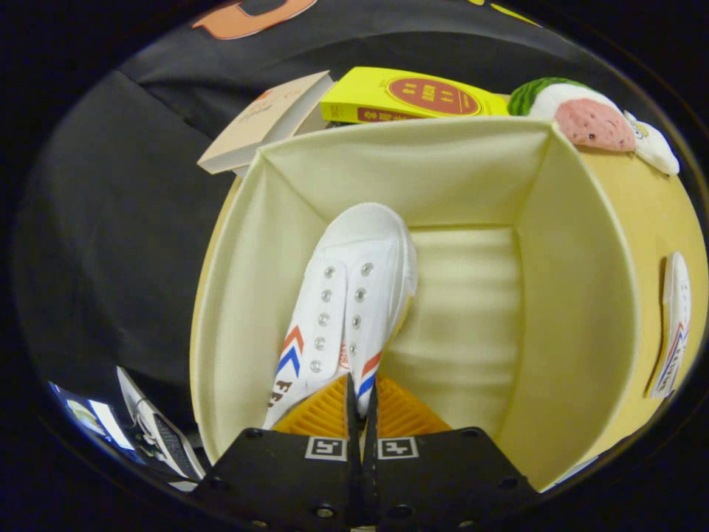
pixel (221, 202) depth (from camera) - 27.5 inches
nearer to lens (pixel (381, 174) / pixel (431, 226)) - pixel (381, 174)
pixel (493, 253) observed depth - 8.4 inches
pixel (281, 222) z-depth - 6.6 inches
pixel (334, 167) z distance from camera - 6.0 inches
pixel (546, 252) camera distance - 5.3 inches
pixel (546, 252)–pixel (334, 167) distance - 6.8 inches
